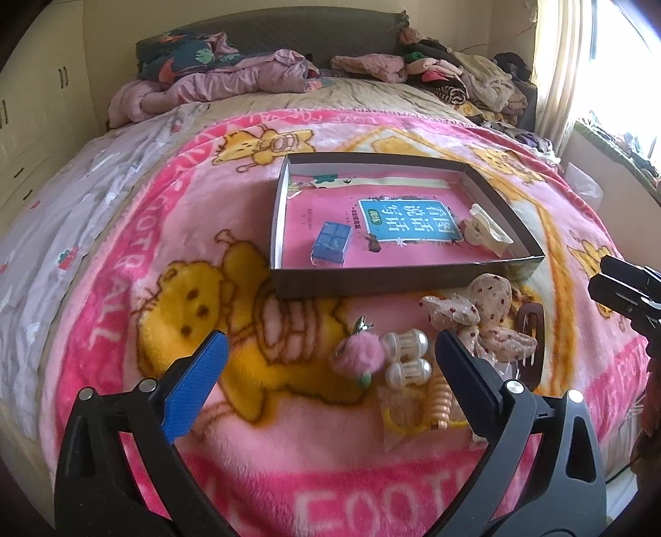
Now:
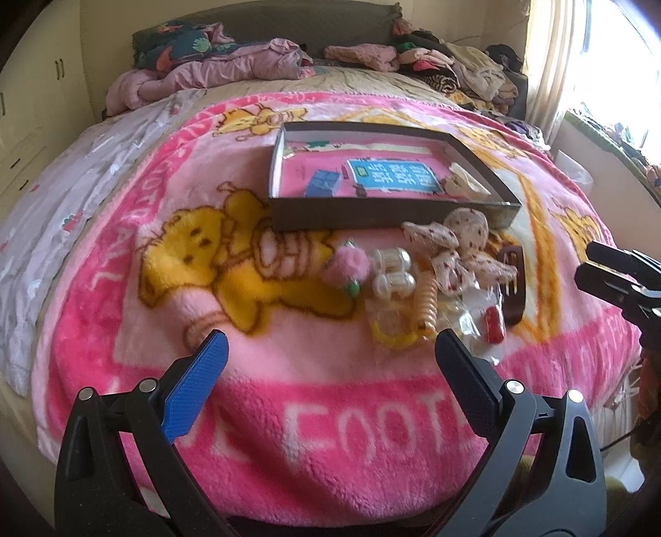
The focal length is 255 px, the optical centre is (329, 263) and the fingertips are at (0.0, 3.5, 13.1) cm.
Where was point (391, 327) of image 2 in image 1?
[403, 416]
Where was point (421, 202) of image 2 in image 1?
[441, 267]
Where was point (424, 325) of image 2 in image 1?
[437, 424]
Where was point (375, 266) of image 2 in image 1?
[390, 353]
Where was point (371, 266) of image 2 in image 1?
[385, 356]
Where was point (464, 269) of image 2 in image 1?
[484, 350]
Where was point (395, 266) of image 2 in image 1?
[411, 354]
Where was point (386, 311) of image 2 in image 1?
[399, 398]
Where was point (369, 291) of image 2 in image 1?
[382, 380]
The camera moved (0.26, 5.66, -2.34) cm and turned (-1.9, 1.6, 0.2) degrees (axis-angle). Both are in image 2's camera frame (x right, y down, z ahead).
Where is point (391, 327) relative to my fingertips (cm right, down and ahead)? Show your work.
Match in image 1: (403, 416)
Lens distortion: too large to triangulate
Depth by eye ≈ 18.2 cm
Right of the camera ≈ 4.6 cm
Down from the camera ≈ 4.7 cm
Offset = (right, down, depth) - fingertips = (4.6, 4.7, 18.2) - (0.0, 3.5, 13.1) = (4.6, 1.2, 5.1) cm
Between the fingers? no
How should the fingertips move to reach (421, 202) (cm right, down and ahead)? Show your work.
Match in image 1: (441, 267)
Lens distortion: too large to triangulate
Depth by eye ≈ 23.2 cm
Right of the camera ≈ 8.9 cm
Down from the camera ≈ -6.0 cm
Offset = (right, down, depth) - fingertips = (8.9, -6.0, 23.2) - (0.0, 3.5, 13.1) = (8.9, -9.5, 10.1) cm
Between the fingers? no
